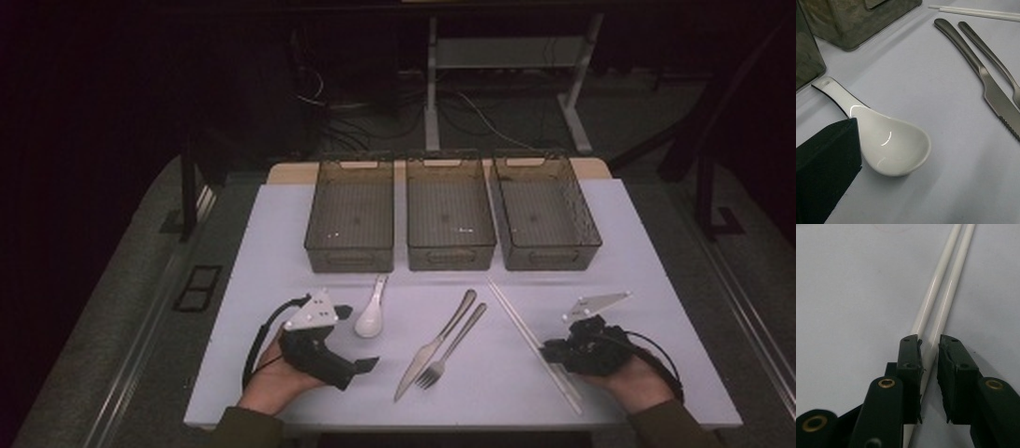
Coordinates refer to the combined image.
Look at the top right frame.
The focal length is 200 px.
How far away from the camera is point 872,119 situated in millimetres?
166

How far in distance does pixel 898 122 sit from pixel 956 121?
5.0 cm

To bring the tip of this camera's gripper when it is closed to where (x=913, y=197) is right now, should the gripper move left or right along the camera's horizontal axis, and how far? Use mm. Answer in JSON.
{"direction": "left", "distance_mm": 24}

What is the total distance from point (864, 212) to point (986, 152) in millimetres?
97

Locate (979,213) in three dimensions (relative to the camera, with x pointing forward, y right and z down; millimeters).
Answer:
(128, 47, 67)

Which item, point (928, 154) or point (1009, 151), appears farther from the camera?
point (1009, 151)

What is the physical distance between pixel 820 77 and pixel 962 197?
0.17 meters

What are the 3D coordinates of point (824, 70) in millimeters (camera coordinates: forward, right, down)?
(214, -80, -41)

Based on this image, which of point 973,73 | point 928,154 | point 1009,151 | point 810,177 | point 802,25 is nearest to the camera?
point 810,177

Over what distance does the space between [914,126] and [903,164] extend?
3.0cm

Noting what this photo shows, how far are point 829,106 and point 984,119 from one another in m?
0.14

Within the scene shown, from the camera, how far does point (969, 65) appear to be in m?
0.22

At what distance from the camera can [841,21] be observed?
0.679 feet

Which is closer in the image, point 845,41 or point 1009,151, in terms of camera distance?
point 1009,151

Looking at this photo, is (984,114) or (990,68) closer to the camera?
(984,114)

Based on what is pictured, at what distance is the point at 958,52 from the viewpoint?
0.23 m

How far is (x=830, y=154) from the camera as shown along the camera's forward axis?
72mm

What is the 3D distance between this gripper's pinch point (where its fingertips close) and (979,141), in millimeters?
61

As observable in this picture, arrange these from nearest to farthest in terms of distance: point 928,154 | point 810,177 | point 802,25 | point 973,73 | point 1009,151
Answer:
point 810,177
point 928,154
point 1009,151
point 802,25
point 973,73

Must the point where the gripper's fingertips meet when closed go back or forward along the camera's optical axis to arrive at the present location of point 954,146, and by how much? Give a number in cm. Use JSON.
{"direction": "forward", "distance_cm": 4.9}

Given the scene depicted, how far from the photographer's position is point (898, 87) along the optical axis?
0.657 ft

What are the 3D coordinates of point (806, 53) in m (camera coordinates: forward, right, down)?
(0.190, -0.086, -0.050)

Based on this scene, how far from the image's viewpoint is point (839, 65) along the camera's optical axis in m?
0.22

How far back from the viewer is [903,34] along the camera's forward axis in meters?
0.25

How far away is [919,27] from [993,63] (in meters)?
0.11

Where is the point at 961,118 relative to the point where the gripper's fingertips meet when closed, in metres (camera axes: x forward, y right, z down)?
(0.064, 0.020, -0.002)

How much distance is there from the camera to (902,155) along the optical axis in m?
0.15
